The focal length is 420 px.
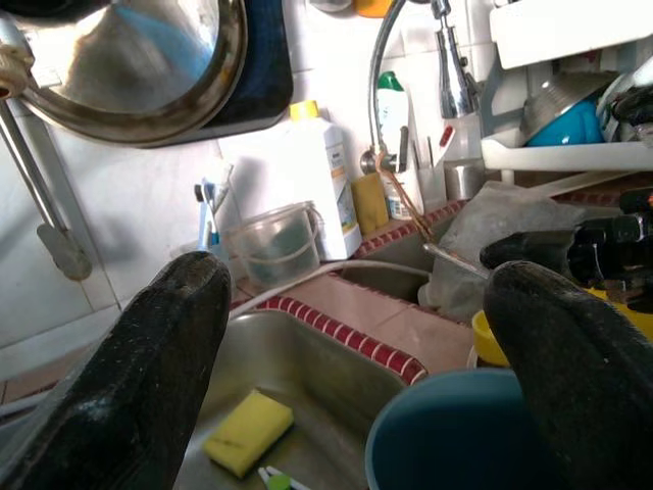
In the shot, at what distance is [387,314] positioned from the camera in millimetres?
419

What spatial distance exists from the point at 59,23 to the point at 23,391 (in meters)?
0.370

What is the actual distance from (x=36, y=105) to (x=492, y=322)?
49.8cm

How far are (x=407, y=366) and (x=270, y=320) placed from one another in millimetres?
217

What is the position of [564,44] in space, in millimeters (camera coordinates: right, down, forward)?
(349, -295, 603)

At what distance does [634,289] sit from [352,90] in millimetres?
567

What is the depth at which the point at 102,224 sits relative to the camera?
0.490 m

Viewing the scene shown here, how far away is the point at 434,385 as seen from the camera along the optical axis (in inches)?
6.99

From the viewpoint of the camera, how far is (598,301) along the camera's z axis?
0.072 m

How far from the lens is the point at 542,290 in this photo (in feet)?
0.263

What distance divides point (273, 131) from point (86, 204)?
0.266 meters

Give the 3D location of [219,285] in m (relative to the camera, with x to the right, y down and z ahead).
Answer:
(-0.025, 0.009, 0.093)

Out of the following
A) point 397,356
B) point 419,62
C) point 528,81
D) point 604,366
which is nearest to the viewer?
point 604,366

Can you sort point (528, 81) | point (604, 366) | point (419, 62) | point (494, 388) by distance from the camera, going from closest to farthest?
point (604, 366), point (494, 388), point (419, 62), point (528, 81)

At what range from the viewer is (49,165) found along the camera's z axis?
1.478ft

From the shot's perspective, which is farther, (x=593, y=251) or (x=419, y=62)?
(x=419, y=62)

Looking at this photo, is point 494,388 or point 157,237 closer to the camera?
point 494,388

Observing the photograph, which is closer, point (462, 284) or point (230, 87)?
point (230, 87)

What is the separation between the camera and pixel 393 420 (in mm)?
166

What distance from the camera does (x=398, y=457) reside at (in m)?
0.165

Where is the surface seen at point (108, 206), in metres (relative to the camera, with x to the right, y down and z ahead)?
(-0.266, -0.045, 0.491)

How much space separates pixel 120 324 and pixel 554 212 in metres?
0.633

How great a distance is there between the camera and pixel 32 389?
42.7 cm
